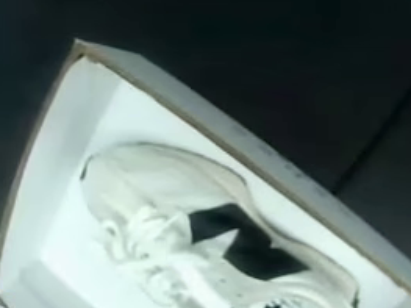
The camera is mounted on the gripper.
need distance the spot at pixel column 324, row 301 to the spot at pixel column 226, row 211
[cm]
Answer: 10.5 cm
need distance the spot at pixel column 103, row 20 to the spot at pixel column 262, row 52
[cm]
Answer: 17.1 cm
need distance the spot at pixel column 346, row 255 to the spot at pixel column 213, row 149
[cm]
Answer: 16.1 cm
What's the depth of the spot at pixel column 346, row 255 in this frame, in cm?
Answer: 28.2 cm
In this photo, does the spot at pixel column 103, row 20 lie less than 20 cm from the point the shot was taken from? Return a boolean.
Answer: false
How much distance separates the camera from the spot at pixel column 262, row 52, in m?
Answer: 0.285 m
